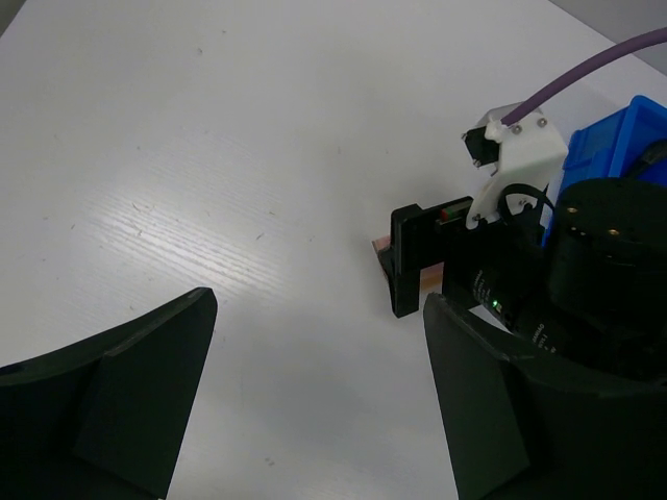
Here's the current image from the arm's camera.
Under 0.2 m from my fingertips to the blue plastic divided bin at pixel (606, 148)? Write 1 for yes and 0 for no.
0

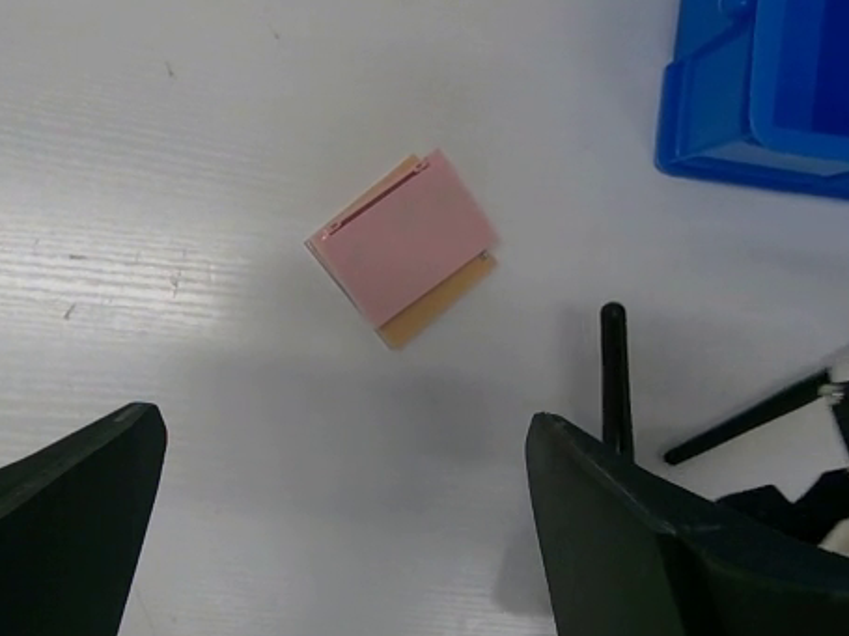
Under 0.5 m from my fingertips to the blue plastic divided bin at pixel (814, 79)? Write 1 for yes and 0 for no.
1

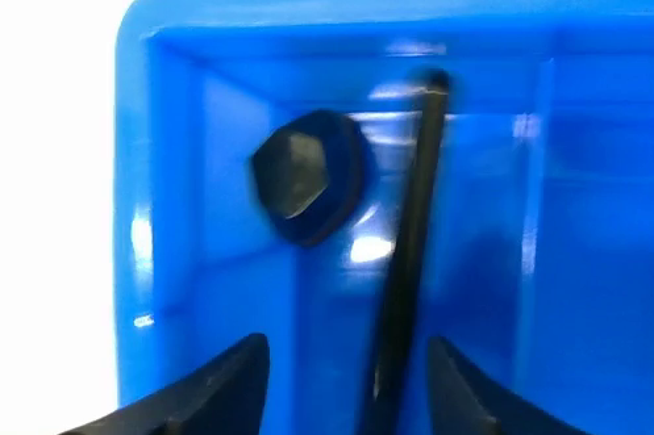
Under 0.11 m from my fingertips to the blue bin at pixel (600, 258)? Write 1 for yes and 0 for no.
1

